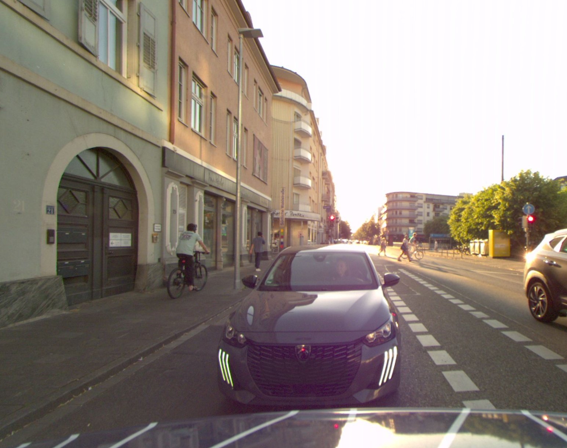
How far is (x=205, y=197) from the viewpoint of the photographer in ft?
44.6

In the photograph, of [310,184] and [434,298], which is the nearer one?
[434,298]

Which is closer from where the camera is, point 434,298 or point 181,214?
point 434,298

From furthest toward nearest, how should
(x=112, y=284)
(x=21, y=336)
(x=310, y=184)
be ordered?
(x=310, y=184)
(x=112, y=284)
(x=21, y=336)

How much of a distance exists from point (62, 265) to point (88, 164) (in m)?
2.15

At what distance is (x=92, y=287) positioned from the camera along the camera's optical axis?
8.04 metres

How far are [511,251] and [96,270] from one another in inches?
1127

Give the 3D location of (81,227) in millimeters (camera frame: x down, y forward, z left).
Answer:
(97, 7805, 3887)

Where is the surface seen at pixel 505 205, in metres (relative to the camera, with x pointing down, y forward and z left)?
(-1.58, 24.32, -18.29)

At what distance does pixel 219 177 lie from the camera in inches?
542

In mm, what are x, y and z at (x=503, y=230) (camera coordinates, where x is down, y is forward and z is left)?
(473, 25004, -18724)

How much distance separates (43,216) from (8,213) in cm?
55

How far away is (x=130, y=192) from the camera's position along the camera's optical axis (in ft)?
30.3

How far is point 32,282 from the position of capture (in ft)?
21.0

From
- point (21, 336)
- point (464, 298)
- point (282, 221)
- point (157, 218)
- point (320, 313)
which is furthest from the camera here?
point (282, 221)

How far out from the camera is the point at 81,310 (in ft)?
25.2

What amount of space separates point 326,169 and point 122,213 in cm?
5875

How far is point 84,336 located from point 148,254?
3.70 meters

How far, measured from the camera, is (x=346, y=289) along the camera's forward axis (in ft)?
14.5

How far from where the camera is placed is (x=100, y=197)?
8.23m

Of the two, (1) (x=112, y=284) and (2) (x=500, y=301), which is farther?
(1) (x=112, y=284)

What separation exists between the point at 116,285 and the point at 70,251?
153 cm

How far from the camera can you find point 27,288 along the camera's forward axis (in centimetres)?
631
